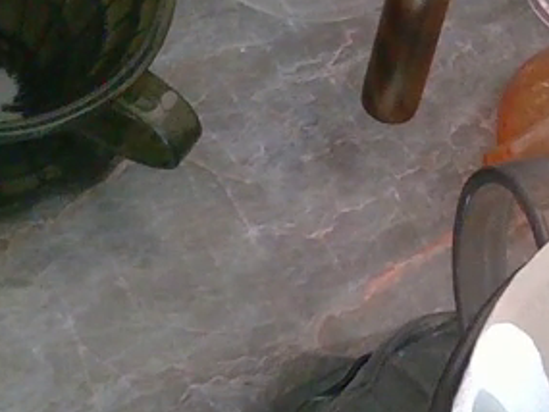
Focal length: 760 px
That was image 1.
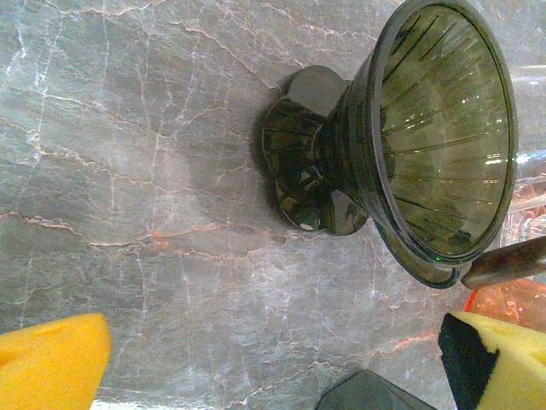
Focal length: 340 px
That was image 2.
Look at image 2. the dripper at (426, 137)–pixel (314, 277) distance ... 3.9 inches
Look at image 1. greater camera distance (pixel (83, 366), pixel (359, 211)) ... pixel (359, 211)
